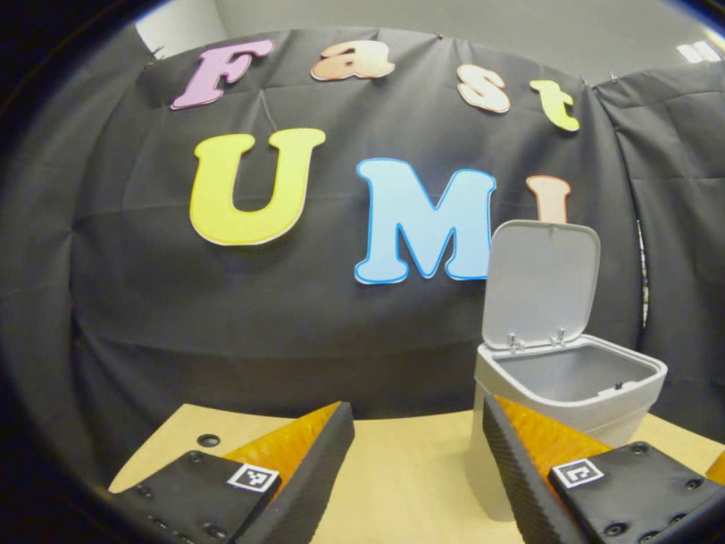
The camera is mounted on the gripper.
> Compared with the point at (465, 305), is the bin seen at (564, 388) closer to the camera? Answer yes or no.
Yes
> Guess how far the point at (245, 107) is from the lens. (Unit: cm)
About 65cm
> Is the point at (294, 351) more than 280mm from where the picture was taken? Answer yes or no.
Yes
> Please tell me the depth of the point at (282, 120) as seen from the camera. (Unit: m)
About 0.66m
